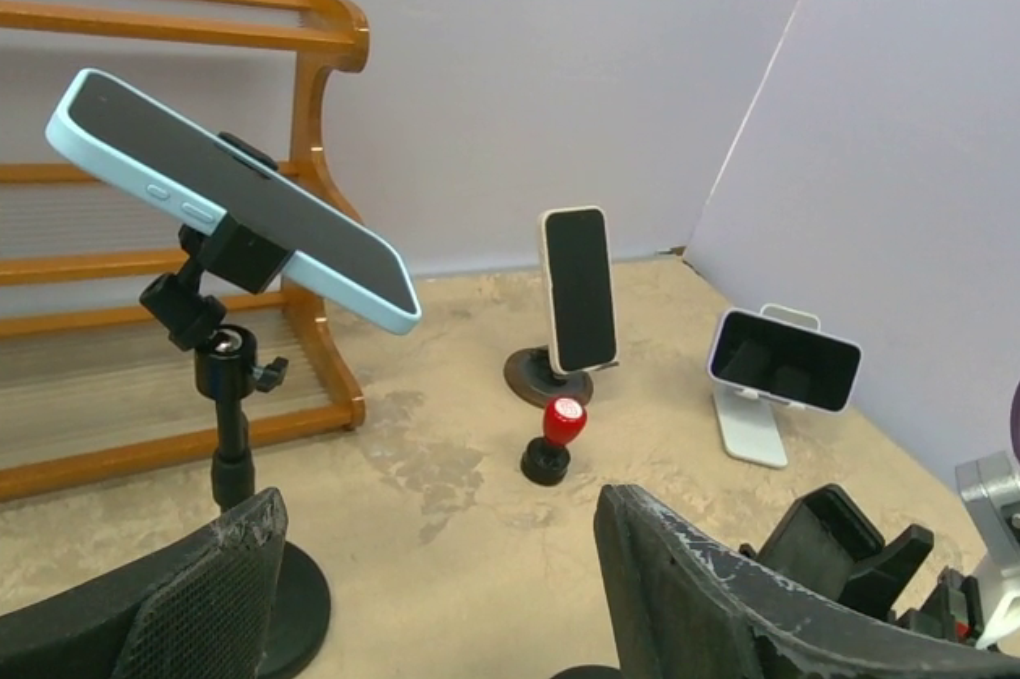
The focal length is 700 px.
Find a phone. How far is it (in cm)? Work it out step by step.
Pixel: (125, 138)
Edge pixels: (59, 102), (415, 295)
Span in the image = sqrt((415 - 59)^2 + (295 - 102)^2) = 405 px
Physical span ≈ 14.7 cm
Distance = focal length * physical span / span in the image = 700 * 14.7 / 405 = 25.4 cm
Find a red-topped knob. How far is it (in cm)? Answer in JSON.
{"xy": [565, 414], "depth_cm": 56.5}
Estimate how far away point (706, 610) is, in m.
0.093
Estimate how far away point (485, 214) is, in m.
0.829
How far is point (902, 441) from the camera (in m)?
0.837
